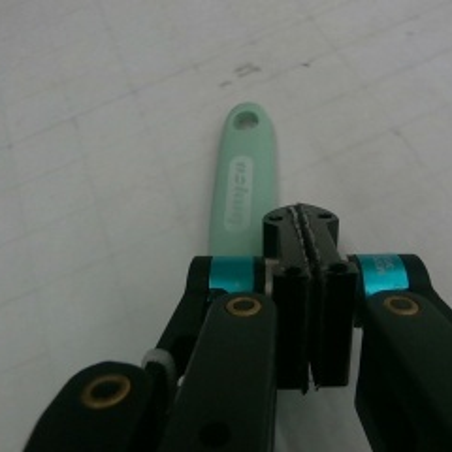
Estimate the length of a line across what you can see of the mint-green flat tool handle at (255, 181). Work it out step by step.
Actual size ≈ 1.8 cm
Edge pixels: (216, 177), (278, 184)
Size in the image = √((278 - 216)² + (184 - 177)²) = 62 px
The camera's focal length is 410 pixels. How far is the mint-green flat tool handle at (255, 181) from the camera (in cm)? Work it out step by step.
Distance from the camera = focal length · actual size / size in the image = 410 · 1.8 / 62 = 11.9 cm
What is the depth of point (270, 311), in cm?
6.5
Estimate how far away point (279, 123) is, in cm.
13.1
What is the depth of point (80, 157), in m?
0.136
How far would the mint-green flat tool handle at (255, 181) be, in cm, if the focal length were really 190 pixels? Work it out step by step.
Distance from the camera = focal length · actual size / size in the image = 190 · 1.8 / 62 = 5.5 cm
